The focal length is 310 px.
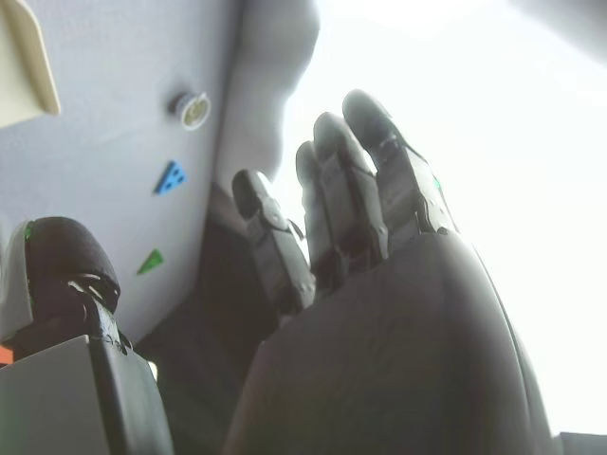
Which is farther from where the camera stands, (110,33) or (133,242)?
(133,242)

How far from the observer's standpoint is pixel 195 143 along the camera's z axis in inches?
16.64

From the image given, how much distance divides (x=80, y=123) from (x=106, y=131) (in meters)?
0.03

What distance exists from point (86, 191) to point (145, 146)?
0.08 m

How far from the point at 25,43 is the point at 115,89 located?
75 millimetres

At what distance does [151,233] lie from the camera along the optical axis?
46.3 centimetres

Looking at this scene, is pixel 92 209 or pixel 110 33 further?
pixel 92 209

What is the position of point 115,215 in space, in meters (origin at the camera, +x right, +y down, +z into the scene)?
(-0.251, -0.025, 0.373)

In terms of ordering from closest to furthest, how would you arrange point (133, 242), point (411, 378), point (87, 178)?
point (411, 378)
point (87, 178)
point (133, 242)

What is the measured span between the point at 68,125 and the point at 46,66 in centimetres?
5.8

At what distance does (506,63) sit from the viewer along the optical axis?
31.8cm

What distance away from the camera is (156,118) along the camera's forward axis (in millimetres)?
331

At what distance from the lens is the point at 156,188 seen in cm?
40.6

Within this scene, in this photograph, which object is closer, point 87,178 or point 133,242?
point 87,178

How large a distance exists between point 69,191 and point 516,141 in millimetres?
486

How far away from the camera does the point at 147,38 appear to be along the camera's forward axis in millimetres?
259

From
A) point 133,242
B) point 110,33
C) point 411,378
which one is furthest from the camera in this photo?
point 133,242

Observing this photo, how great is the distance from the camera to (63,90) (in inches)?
8.96

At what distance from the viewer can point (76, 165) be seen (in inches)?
11.10

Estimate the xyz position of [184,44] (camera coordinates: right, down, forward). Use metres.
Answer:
(-0.134, -0.188, 0.299)

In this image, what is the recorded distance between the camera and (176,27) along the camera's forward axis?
0.28 metres

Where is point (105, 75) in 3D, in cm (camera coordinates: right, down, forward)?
(-17.7, -13.2, 24.9)

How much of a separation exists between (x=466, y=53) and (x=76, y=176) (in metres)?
0.41
